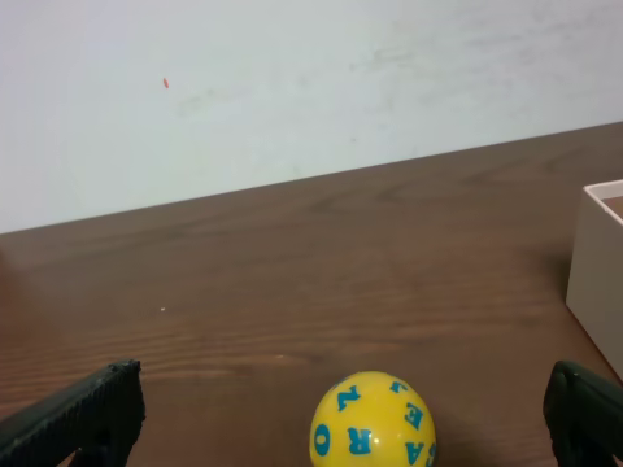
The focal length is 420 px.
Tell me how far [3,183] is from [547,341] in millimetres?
724

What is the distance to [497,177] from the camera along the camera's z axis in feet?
1.65

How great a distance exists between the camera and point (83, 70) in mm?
551

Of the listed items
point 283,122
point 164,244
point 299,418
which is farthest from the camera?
point 283,122

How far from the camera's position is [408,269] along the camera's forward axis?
39.2 centimetres

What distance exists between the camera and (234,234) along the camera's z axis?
52.2 centimetres

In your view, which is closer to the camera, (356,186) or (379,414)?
(379,414)

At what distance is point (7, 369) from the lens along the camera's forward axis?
15.46 inches

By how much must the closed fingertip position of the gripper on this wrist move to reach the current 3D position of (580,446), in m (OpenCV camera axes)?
(0.045, 0.006, -0.020)

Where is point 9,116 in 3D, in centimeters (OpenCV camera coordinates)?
(-40.3, -15.7, 58.6)

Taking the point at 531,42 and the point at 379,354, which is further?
the point at 531,42

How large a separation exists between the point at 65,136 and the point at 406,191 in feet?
1.54

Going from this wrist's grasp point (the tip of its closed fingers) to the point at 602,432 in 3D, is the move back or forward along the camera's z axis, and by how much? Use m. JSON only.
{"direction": "back", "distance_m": 0.028}

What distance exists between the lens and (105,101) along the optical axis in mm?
570

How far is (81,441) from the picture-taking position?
81 millimetres

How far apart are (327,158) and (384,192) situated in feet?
0.38

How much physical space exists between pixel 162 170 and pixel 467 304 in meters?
0.47

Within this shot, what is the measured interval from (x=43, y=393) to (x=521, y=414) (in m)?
0.36

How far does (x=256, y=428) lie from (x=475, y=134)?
0.48 metres

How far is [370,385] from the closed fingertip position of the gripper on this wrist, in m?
0.13

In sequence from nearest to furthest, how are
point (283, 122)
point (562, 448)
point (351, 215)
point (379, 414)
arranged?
point (562, 448) < point (379, 414) < point (351, 215) < point (283, 122)

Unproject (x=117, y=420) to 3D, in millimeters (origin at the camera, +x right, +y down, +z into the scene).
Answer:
(-41, 39, 91)

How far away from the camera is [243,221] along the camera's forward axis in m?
0.55

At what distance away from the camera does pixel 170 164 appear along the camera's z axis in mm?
614

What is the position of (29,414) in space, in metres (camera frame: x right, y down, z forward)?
(-0.047, 0.030, 0.073)

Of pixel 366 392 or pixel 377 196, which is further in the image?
pixel 377 196

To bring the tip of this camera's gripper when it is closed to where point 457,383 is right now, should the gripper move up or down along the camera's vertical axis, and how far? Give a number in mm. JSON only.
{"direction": "down", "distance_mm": 67}
